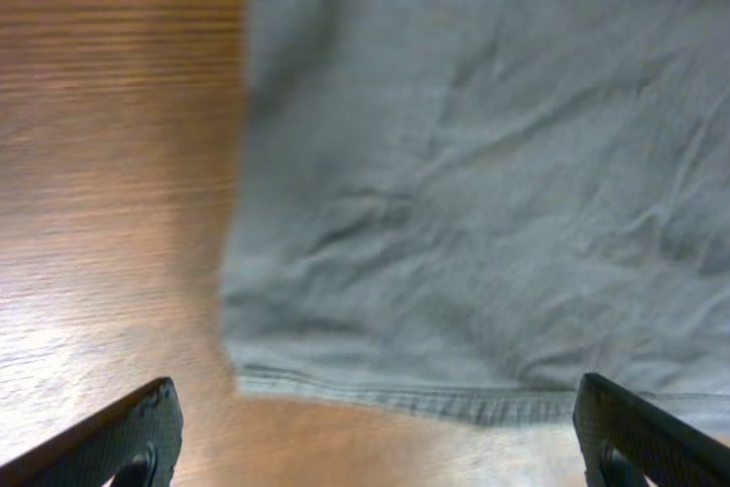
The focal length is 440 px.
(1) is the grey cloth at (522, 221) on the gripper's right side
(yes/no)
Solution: Yes
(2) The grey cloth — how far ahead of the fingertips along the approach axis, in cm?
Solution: 6.9 cm
